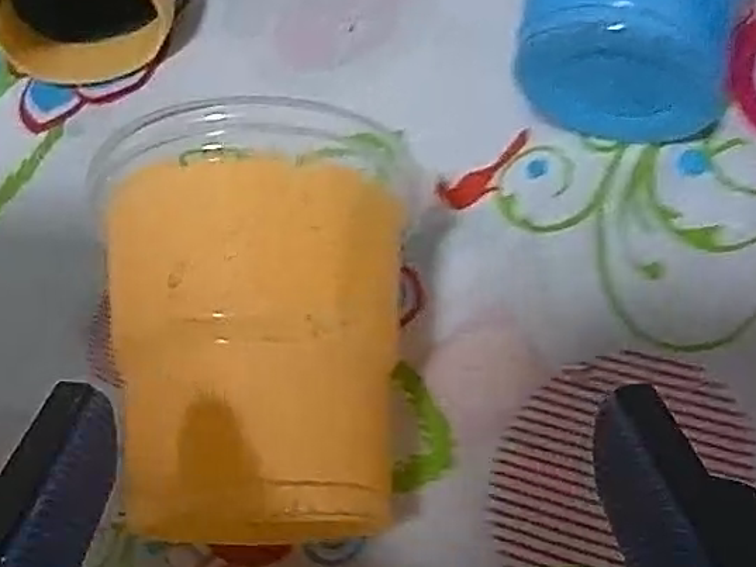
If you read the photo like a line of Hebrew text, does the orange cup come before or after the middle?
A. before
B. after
B. after
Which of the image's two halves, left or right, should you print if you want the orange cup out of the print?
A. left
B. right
B. right
